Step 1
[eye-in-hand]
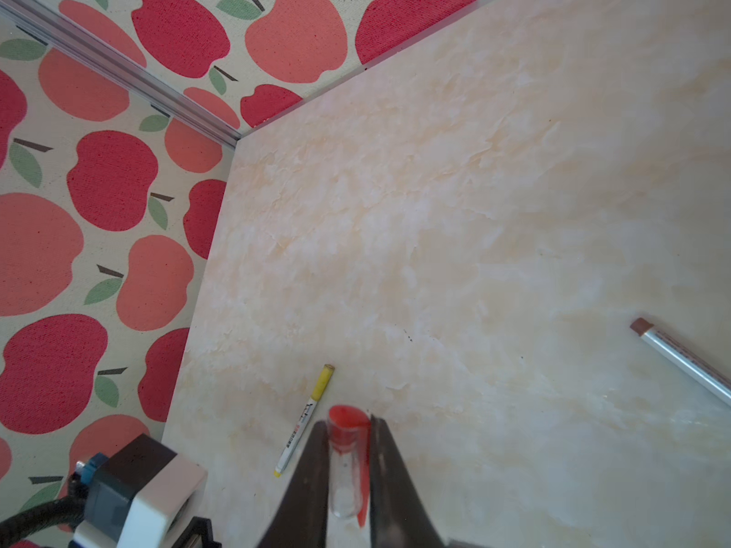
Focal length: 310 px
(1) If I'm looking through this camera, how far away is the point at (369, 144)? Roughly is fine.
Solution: ~41 cm.
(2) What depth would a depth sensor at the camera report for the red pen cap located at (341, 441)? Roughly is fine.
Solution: ~9 cm.
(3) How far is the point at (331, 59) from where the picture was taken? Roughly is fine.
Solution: ~49 cm.
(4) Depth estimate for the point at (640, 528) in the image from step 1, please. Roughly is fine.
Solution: ~20 cm.
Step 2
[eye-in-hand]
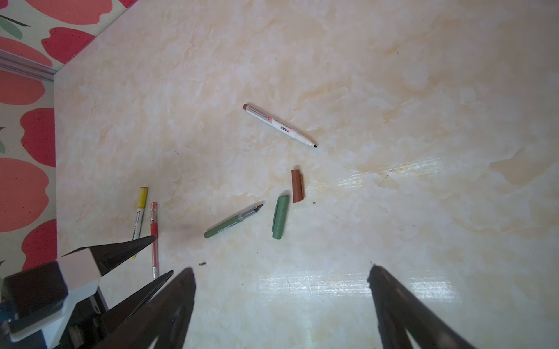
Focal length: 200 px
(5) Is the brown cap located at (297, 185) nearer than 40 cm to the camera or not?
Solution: Yep.
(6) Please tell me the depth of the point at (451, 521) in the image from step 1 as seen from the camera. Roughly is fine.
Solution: ~26 cm.
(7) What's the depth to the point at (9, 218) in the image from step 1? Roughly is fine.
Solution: ~46 cm.
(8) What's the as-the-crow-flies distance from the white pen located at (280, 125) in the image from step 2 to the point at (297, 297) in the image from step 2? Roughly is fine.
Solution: ~22 cm.
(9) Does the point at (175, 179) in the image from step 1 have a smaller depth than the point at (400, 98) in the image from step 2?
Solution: Nope.
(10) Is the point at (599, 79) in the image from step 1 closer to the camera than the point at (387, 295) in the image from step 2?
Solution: Nope.
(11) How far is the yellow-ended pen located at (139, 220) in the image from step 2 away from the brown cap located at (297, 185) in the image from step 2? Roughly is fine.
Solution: ~35 cm.
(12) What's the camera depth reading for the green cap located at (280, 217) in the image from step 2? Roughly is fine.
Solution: ~27 cm.
